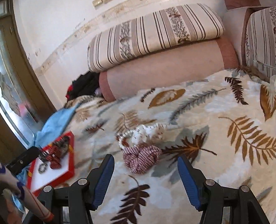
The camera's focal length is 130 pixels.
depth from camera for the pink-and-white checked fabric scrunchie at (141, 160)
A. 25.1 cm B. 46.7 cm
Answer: A. 25.1 cm
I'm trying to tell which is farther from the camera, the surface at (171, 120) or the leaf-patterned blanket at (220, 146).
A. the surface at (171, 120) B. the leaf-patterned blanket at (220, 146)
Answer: A. the surface at (171, 120)
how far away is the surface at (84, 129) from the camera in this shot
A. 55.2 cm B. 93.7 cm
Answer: A. 55.2 cm
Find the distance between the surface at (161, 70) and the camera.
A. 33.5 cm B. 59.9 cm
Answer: B. 59.9 cm
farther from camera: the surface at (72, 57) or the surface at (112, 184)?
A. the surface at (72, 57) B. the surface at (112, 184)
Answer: A. the surface at (72, 57)
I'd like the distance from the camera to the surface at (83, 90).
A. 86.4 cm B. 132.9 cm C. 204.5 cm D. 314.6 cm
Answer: A. 86.4 cm
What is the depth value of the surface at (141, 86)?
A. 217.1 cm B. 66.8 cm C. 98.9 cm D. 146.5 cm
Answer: B. 66.8 cm
